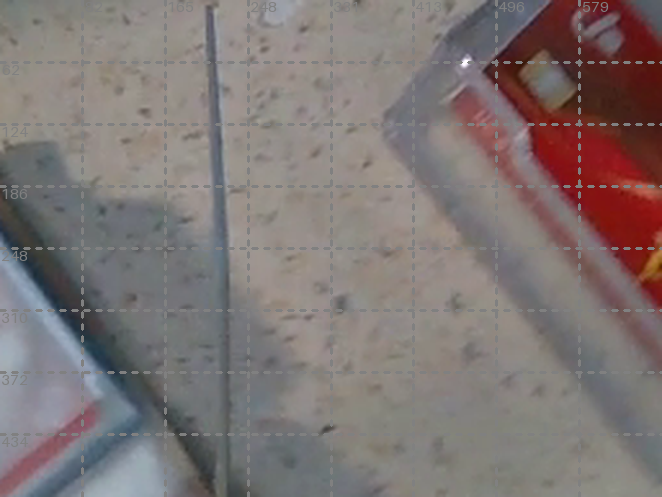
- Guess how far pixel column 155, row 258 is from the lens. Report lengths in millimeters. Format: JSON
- {"answer_mm": 246}
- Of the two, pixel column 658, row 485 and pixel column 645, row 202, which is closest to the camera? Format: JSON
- {"answer": "pixel column 645, row 202"}
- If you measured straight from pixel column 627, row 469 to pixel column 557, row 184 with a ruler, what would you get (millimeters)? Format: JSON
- {"answer_mm": 70}
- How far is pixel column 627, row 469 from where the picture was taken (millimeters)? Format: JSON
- {"answer_mm": 235}
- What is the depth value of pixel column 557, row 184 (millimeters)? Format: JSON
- {"answer_mm": 210}
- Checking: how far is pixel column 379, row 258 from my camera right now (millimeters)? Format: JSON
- {"answer_mm": 241}
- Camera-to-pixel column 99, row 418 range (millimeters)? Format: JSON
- {"answer_mm": 233}
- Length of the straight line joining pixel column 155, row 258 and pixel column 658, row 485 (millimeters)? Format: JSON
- {"answer_mm": 126}
